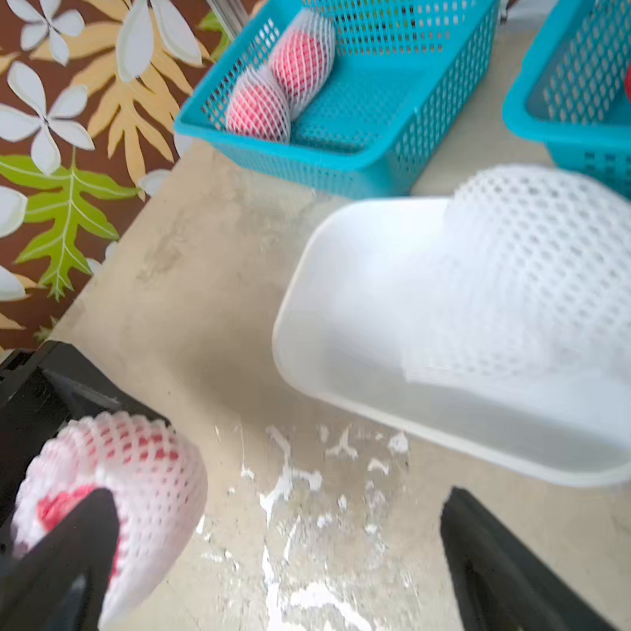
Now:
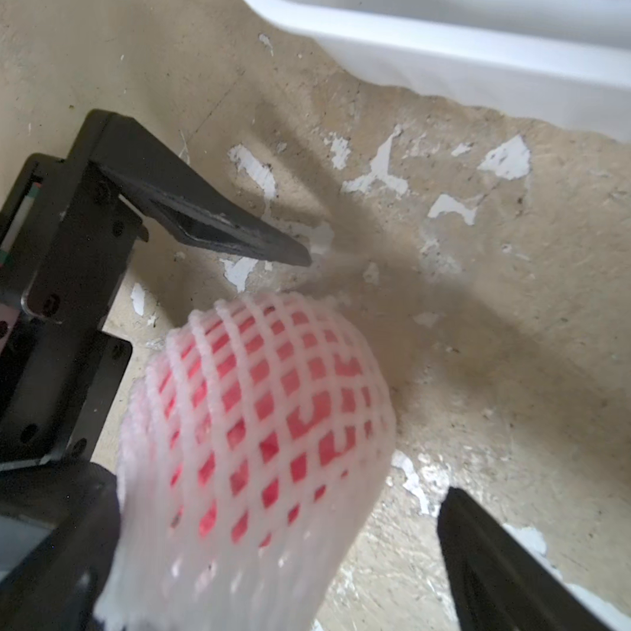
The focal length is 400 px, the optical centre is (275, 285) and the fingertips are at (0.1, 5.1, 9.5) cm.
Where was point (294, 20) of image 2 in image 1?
[302, 390]
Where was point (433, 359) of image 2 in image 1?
[376, 553]
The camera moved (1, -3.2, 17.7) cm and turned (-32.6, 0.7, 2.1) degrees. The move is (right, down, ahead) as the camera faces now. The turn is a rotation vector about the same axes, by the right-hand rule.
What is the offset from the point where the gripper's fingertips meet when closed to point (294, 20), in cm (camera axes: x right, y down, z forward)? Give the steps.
Same point in image 1: (302, 390)
Lens distortion: small, but non-square pixels can throw off triangulation
Depth ≈ 10.7 cm
Right of the camera ≈ 0.5 cm
Down from the camera ≈ -6.6 cm
Offset = (right, down, depth) − fingertips = (0.5, -6.6, 10.7) − (0.1, 5.1, 9.5) = (0.4, -11.7, 1.2) cm
Between the fingers? no
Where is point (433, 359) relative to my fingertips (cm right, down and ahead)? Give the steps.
Same point in image 1: (376, 553)
Lens distortion: small
Corrected for the turn = (376, 553) rotated by (32.6, -0.7, -2.1) degrees = (359, 290)
Disparity in x = 359 − 433 = -74 px
Pixels from centre = 359 − 275 = 84 px
Depth = (focal length × move right − pixels from centre × move ahead) ÷ disparity = (400 × 1 − 84 × 17.7) ÷ (-74) = (400 − 1486.8) ÷ (-74) = -1086.8 ÷ (-74) = 14.7 cm
Right of the camera = (x − centre x) × depth ÷ focal length = (433 − 275) × 14.7 ÷ 400 = 5.8 cm
Down from the camera = (y − centre y) × depth ÷ focal length = (359 − 285) × 14.7 ÷ 400 = 2.7 cm
Offset = (right, down, depth) − fingertips = (5.8, 2.7, 14.7) − (0.1, 5.1, 9.5) = (5.7, -2.4, 5.2) cm
Between the fingers? no
